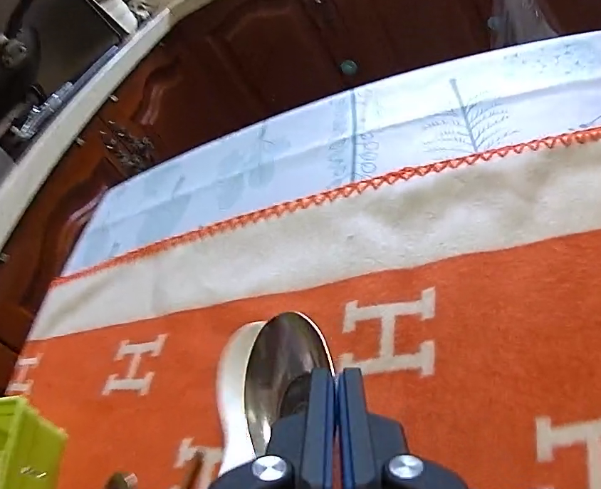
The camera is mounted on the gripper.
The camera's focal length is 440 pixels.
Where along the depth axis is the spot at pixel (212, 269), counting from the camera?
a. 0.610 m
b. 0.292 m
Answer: b.
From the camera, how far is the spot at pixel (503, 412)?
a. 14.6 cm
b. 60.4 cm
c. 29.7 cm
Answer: a.
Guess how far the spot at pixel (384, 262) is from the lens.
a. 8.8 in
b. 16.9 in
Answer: a.
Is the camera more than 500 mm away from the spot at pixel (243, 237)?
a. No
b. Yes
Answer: a.
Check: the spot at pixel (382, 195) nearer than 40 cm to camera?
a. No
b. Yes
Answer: b.
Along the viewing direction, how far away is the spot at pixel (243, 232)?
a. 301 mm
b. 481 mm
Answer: a.
